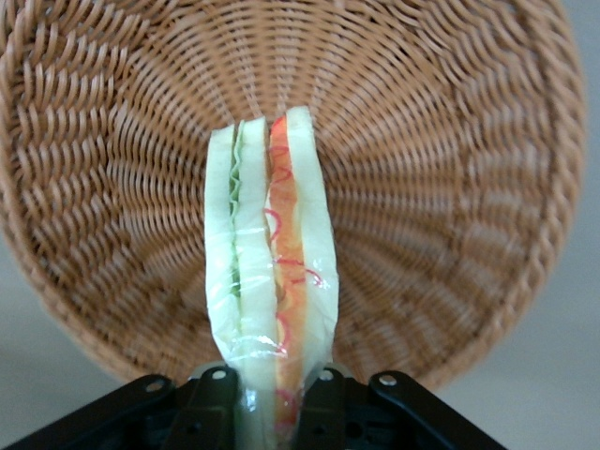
Which sits in front relative to the camera, point column 60, row 293 or the sandwich at pixel column 273, row 282?
Options: point column 60, row 293 | the sandwich at pixel column 273, row 282
Answer: the sandwich at pixel column 273, row 282
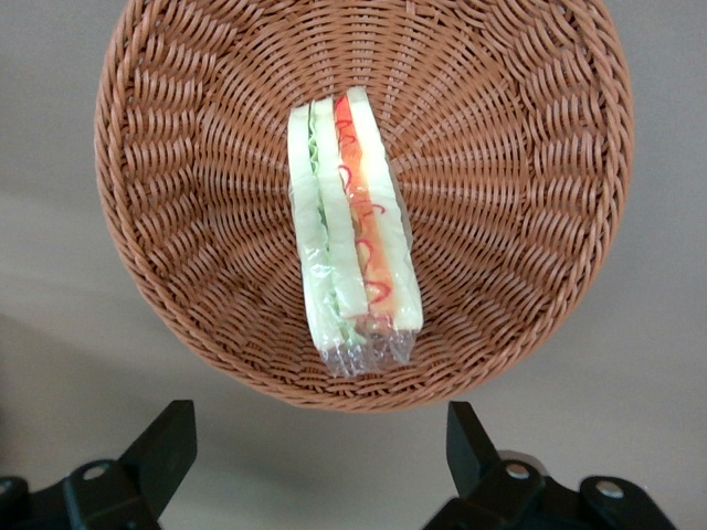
Which sits in front relative to the camera, the basket at pixel column 509, row 220 or the wrapped sandwich at pixel column 350, row 236?
Options: the basket | the wrapped sandwich
Answer: the wrapped sandwich
